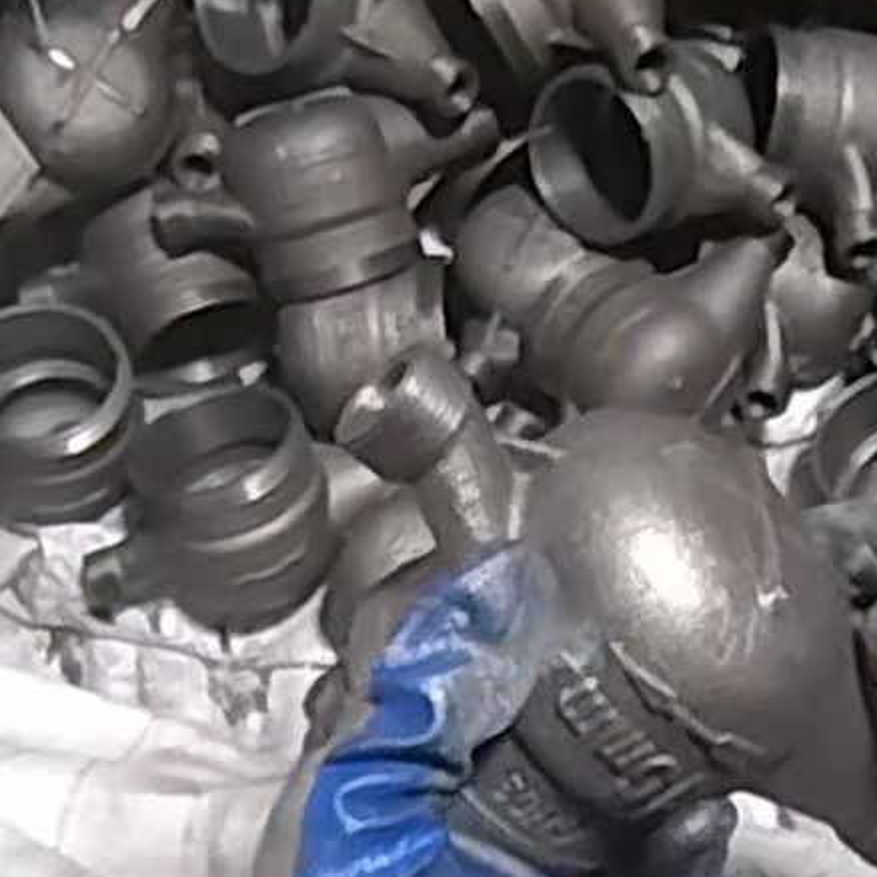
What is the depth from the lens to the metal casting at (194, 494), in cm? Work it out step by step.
Opposite edges: (86, 560), (333, 560)
Physical span across the view ≈ 11.2 cm
Apparent span = 333 - 86 = 247 px
Focal length ≈ 1600 px
Distance = focal length × physical span / apparent span = 1600 × 11.2 / 247 = 72.6 cm
